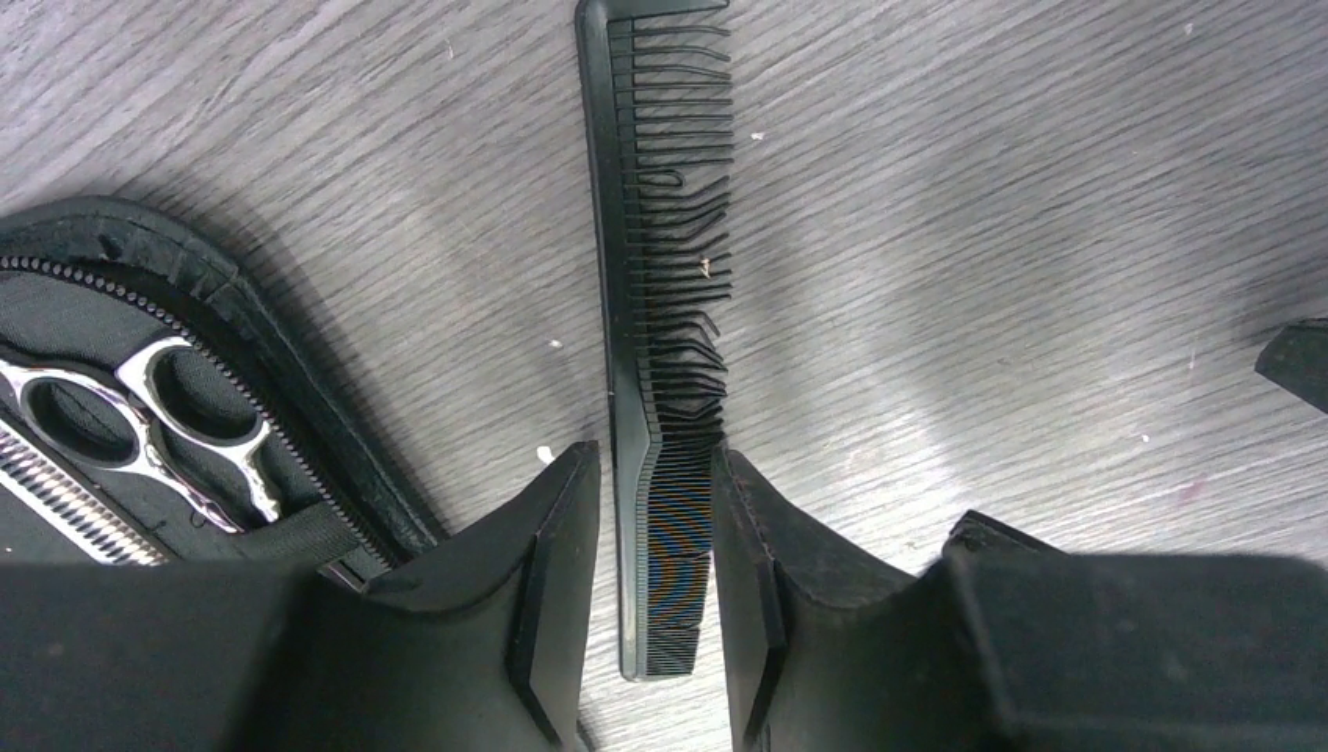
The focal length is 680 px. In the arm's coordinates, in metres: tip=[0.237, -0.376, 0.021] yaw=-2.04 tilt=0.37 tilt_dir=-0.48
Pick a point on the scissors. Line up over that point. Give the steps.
Scissors: at (126, 387)
Where the gripper would land: (649, 455)
Error right in the picture ≈ -0.104 m
Error up in the picture ≈ 0.022 m
Picture right, in the arm's axes = (cos(yaw), sin(yaw)) = (cos(-2.04), sin(-2.04)) = (-0.452, -0.892)
Picture up, in the arm's axes = (-sin(yaw), cos(yaw)) = (0.892, -0.452)
Move = error right × picture right + error up × picture up = -0.104 × (-0.452, -0.892) + 0.022 × (0.892, -0.452) = (0.067, 0.083) m
Goal = tip + move = (0.237, -0.376) + (0.067, 0.083) = (0.304, -0.293) m
Distance to move = √(0.067² + 0.083²) = 0.107 m
Lined up already (within 0.02 m)? 0.107 ≥ 0.02, so no
